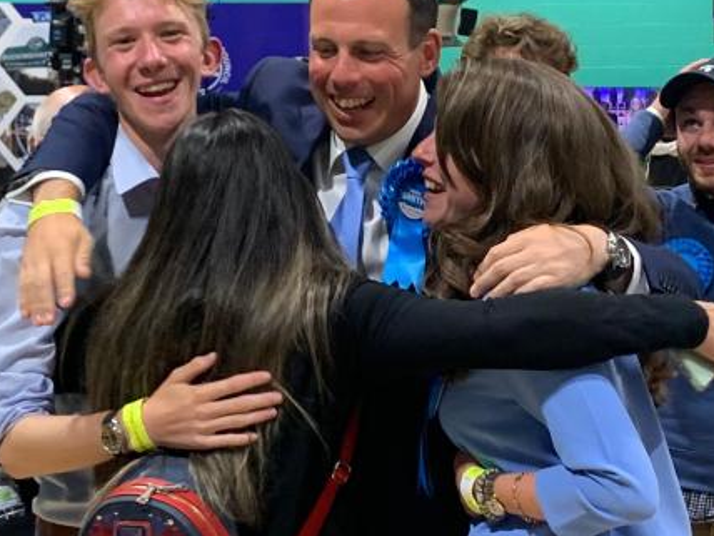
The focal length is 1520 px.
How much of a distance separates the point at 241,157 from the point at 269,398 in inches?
12.0

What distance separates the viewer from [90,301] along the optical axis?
82.6 inches

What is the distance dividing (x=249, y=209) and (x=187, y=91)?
21.3 inches

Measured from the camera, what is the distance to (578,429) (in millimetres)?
1783

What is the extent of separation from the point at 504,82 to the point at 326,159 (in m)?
0.60

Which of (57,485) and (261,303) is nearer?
(261,303)

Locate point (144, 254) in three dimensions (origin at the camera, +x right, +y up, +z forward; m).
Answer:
(-0.27, 0.02, 1.91)

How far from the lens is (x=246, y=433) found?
5.91ft

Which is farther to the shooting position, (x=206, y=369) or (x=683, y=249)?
(x=683, y=249)

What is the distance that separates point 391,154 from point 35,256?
2.10 feet

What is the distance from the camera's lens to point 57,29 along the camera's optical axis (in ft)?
18.7

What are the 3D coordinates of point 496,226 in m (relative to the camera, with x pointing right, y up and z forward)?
(0.18, 0.05, 1.91)

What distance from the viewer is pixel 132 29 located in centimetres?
231

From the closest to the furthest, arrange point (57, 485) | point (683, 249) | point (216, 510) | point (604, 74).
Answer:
point (216, 510) → point (57, 485) → point (683, 249) → point (604, 74)

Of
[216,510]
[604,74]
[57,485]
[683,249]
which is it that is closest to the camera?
[216,510]

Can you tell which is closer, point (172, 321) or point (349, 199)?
point (172, 321)

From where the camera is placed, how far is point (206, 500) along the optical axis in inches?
70.5

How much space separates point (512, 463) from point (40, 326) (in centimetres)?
67

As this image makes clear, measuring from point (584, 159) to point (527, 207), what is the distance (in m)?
0.10

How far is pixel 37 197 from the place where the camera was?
2.20 meters

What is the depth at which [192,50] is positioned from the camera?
2355mm

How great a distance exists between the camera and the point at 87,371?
1982 millimetres

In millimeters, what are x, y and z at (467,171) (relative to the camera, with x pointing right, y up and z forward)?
(140, 122, 1914)
